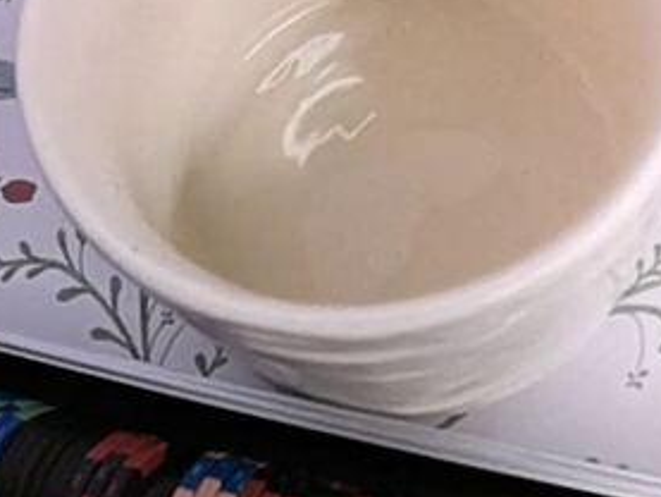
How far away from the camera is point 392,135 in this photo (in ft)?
0.58

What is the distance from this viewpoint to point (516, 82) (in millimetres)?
172

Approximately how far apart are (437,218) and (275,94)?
0.04 m

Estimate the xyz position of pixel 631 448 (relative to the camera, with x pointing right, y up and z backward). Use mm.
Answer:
(62, -40, -155)

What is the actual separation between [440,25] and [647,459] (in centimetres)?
10.3

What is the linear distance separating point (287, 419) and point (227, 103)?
70 millimetres

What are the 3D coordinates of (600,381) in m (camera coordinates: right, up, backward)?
(0.056, -0.026, -0.160)

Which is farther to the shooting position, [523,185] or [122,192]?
[523,185]

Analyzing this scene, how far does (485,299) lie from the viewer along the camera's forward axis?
8.5 centimetres

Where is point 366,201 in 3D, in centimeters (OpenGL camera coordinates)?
(0.8, 1.0, -17.4)

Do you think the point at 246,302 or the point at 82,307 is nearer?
the point at 246,302

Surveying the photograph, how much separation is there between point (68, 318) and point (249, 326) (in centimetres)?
11.0

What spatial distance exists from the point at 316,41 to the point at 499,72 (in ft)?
0.13

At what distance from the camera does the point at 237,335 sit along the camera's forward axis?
9.4 centimetres

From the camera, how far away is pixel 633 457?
0.507 ft

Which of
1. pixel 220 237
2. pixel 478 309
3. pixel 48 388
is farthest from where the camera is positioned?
pixel 220 237

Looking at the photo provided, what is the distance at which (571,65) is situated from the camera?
16.6cm

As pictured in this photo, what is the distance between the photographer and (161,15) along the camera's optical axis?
0.423ft

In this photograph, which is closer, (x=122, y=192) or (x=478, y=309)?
(x=478, y=309)

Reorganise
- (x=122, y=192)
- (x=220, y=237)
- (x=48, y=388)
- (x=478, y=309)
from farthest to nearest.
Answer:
(x=220, y=237)
(x=48, y=388)
(x=122, y=192)
(x=478, y=309)

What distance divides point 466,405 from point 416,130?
0.06 meters

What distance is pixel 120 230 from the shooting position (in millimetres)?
96

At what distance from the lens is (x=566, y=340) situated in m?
0.15
